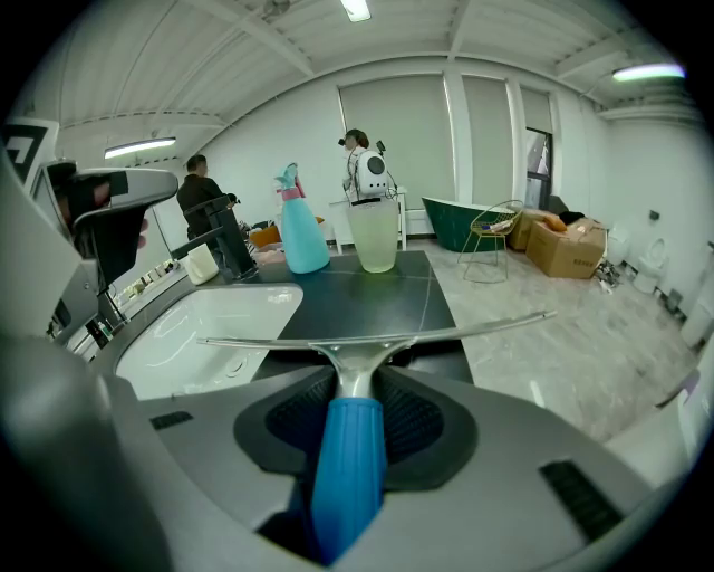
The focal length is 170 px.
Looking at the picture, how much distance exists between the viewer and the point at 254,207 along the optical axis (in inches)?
110.95

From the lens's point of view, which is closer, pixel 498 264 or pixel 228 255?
pixel 228 255

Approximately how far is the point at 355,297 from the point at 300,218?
15.9 centimetres

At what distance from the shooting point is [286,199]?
245mm

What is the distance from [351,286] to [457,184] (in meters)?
2.70

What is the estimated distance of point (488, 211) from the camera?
143.9cm

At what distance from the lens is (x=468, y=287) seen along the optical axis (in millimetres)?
1344

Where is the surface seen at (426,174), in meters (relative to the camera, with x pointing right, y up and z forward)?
(1.018, 1.589, 2.103)

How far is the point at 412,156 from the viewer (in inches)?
79.31

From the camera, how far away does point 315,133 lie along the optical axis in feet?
6.56

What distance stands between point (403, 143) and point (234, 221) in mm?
2642

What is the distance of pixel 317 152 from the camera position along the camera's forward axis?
215.7 centimetres

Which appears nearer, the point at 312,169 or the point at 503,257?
the point at 503,257

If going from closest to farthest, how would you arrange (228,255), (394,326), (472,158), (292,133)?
(394,326), (228,255), (472,158), (292,133)

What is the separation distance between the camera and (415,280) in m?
0.23

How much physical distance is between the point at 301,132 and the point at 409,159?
5.572 ft

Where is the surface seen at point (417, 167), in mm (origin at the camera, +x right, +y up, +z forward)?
(881, 1689, 2073)
